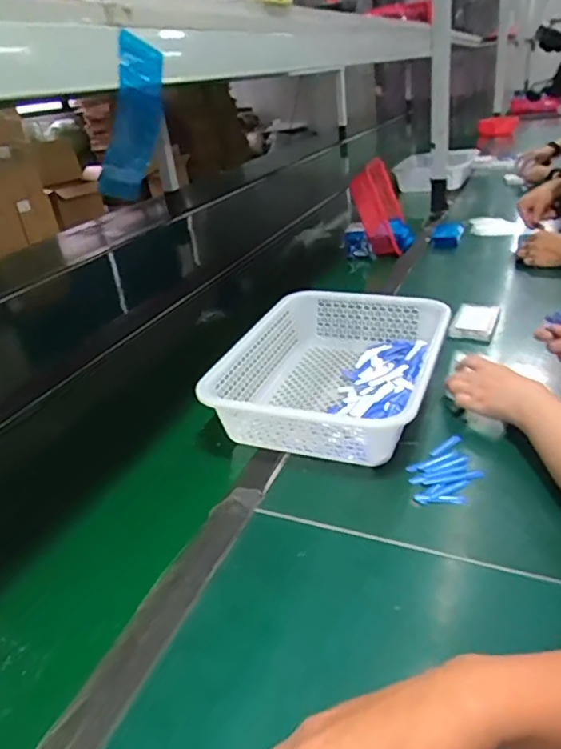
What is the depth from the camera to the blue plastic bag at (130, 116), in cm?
45.2
